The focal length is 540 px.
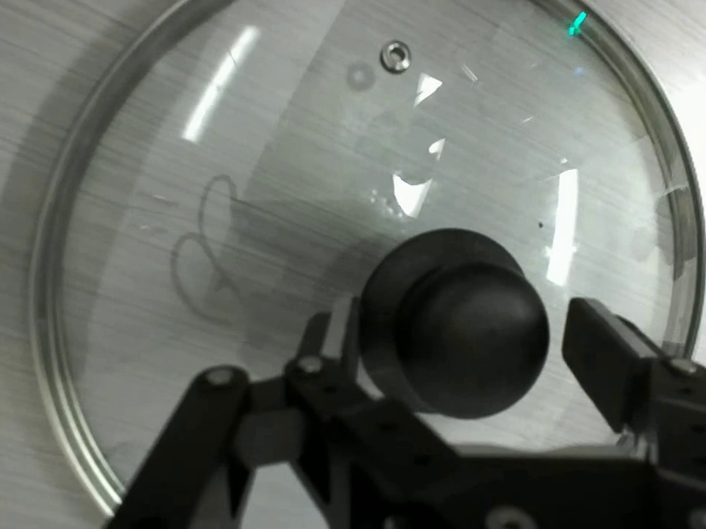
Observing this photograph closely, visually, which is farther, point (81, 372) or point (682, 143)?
point (682, 143)

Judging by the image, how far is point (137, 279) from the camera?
179 mm

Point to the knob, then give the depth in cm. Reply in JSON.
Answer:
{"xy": [475, 339], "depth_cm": 14.7}

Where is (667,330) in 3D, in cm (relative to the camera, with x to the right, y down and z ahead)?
(13.3, 2.8, 22.5)

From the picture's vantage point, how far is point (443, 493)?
7.8cm

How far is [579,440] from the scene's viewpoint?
22.5 centimetres

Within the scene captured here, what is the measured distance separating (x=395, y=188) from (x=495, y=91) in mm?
50

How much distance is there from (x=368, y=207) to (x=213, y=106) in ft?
0.20

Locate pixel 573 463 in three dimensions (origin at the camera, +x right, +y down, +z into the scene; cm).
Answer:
(3.9, 3.5, 9.4)

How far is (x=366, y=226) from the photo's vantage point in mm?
194

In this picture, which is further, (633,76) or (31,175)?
(633,76)

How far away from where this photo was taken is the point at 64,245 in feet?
0.56

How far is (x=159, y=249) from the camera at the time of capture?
0.18 meters

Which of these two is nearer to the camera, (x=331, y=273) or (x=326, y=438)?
(x=326, y=438)

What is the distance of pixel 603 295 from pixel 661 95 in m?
0.08

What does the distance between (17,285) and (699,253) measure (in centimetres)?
25.2

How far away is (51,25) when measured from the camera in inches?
6.35

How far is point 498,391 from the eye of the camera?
149mm
